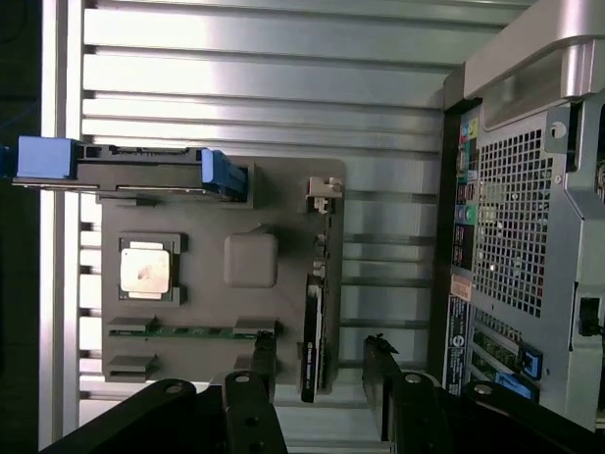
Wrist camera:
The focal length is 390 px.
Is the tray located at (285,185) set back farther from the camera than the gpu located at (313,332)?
yes
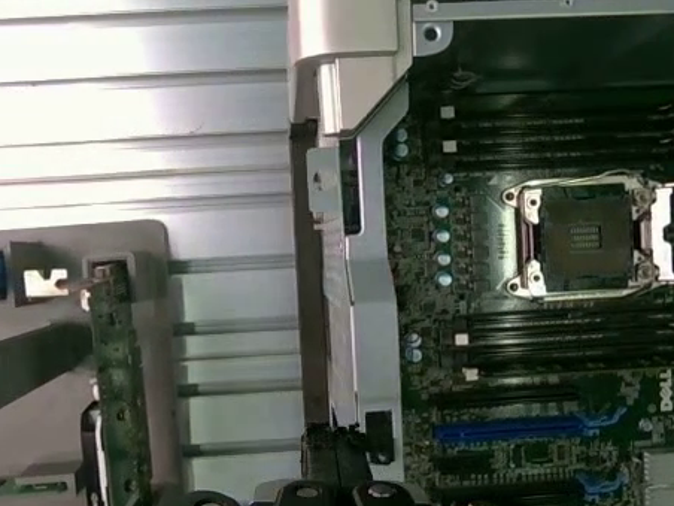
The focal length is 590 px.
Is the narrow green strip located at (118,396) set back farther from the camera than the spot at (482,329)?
no
